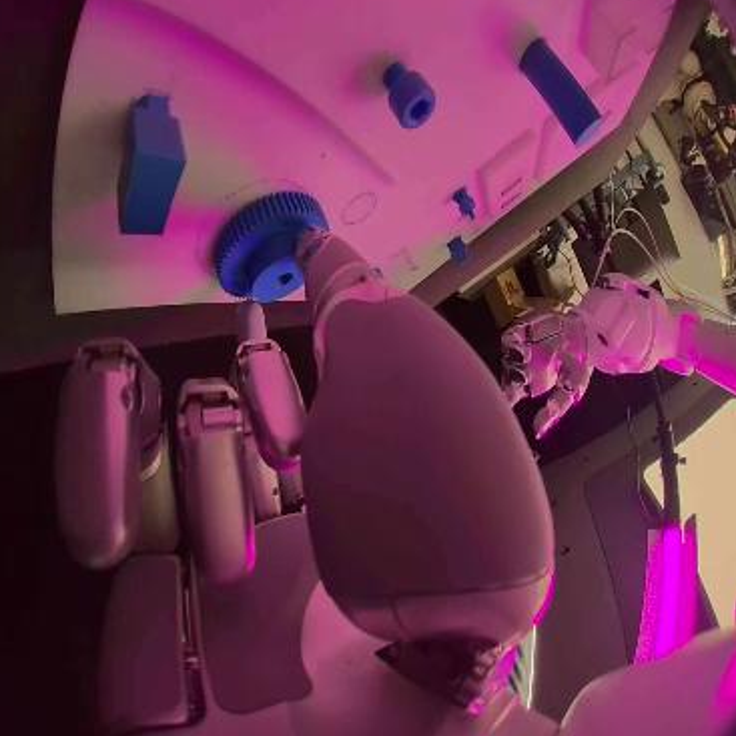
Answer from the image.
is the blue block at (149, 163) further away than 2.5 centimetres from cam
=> Yes.
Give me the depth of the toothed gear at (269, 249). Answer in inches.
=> 4.4
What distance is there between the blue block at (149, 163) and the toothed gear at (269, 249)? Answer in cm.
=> 7.2
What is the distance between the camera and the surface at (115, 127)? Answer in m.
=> 0.040
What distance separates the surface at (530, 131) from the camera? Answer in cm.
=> 15.3
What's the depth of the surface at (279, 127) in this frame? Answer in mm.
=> 76
